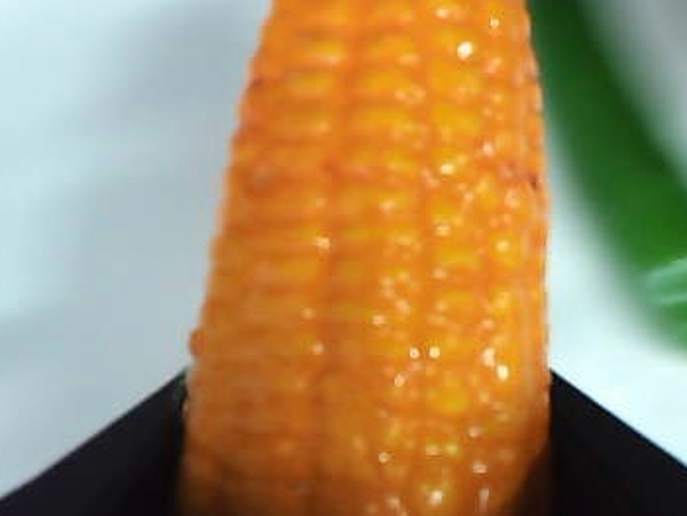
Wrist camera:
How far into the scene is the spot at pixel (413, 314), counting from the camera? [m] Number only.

0.096

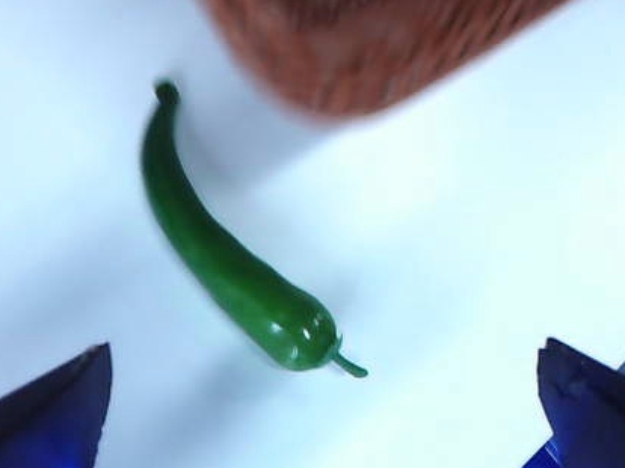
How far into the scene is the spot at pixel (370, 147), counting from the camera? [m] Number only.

0.349

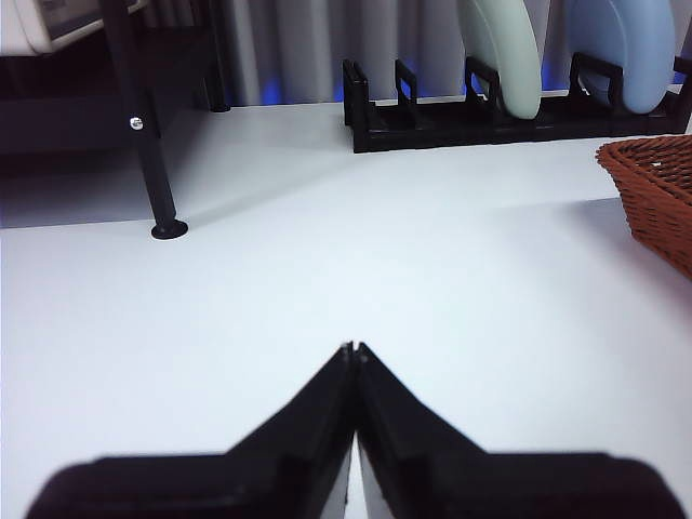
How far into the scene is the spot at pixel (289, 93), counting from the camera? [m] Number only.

0.760

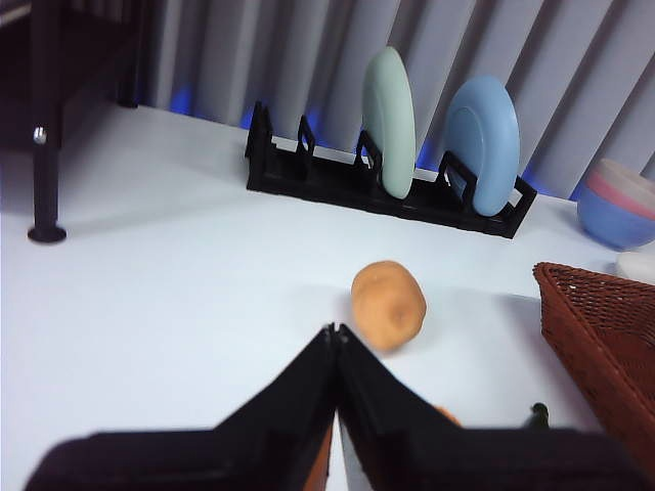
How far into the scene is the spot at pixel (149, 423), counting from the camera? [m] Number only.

0.283

